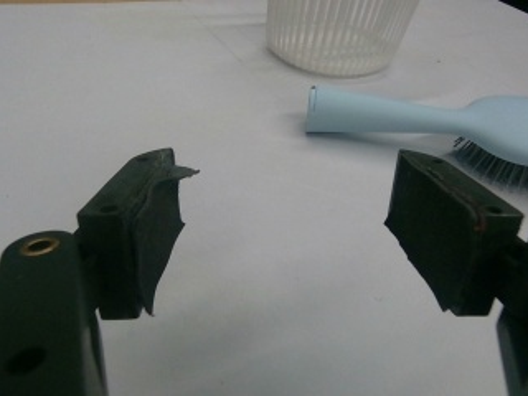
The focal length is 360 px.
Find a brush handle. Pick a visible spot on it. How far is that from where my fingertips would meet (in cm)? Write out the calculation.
Where the fingertips would meet: at (283, 182), depth ≈ 10.8 cm
Brush handle: at (344, 111), depth ≈ 23.2 cm
Forward = object depth - fingertip depth = 23.2 - 10.8 = 12.4 cm
Right of the fingertips ≈ 4.5 cm
Down from the fingertips ≈ -5.2 cm
Straight-line distance = √(forward² + right² + down²) = √(12.4² + 4.5² + (-5.2)²) = 14.2 cm
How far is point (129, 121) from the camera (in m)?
0.233
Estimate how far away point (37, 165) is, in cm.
19.4
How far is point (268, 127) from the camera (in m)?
0.249
